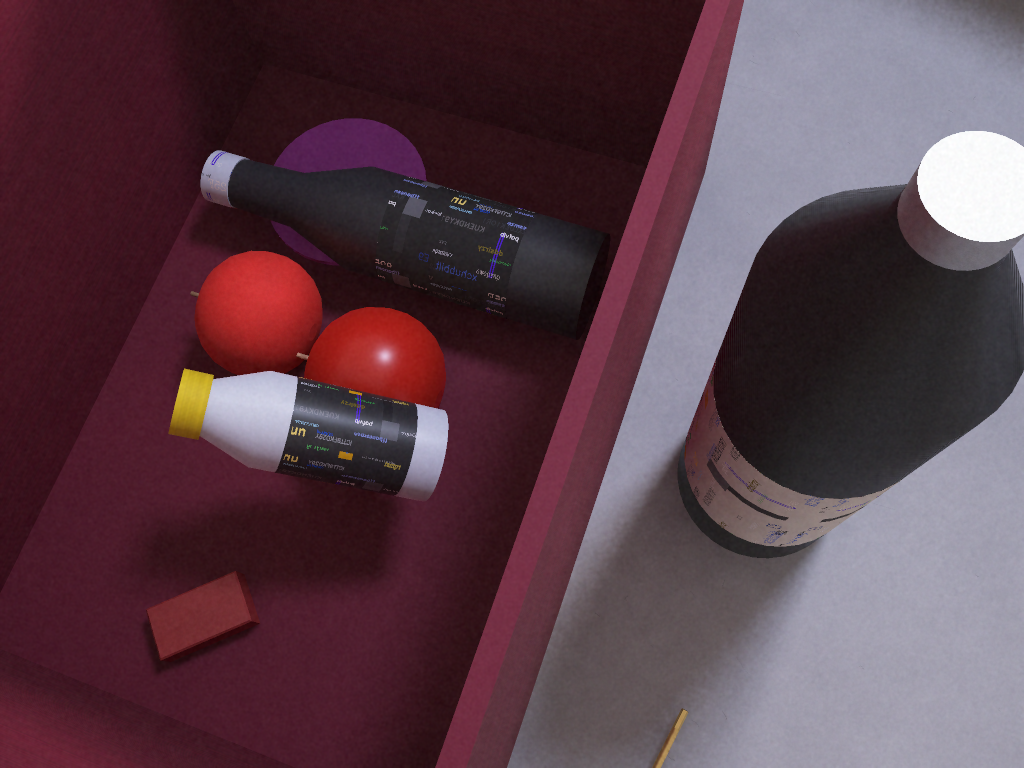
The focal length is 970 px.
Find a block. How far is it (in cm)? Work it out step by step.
Location: (202, 616)
Edge pixels: (154, 637), (250, 596)
Span in pixels = √((250 − 154)² + (637 − 596)²) = 104 px
True span ≈ 5.3 cm
Distance from the camera = focal length × true span ÷ span in pixels = 970 × 5.3 ÷ 104 = 49.4 cm
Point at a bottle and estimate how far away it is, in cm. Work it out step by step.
Location: (428, 238)
Edge pixels: (386, 281), (415, 178)
Span in pixels = √((415 − 386)² + (281 − 178)²) = 107 px
True span ≈ 5.8 cm
Distance from the camera = focal length × true span ÷ span in pixels = 970 × 5.8 ÷ 107 = 52.6 cm
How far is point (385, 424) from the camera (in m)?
0.444
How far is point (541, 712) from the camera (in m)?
0.497
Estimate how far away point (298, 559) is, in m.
0.528
